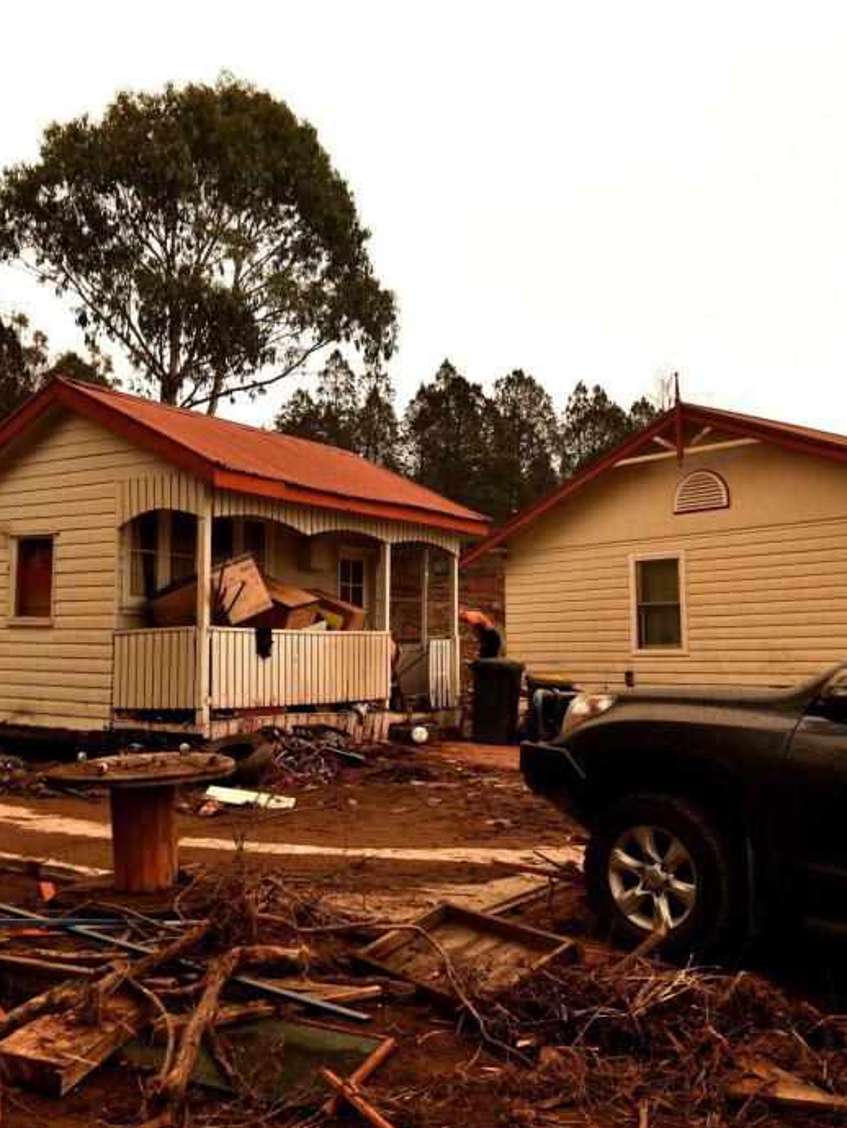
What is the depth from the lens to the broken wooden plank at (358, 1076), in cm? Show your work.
Opposite edges: (320, 1110), (396, 1042)
Actual size across the view ≈ 34.7 cm
Size in pixels = √((396 − 320)² + (1110 − 1042)²) = 102 px
Focal length ≈ 1040 px
Depth = focal length × actual size ÷ size in pixels = 1040 × 34.7 ÷ 102 = 353.8 cm
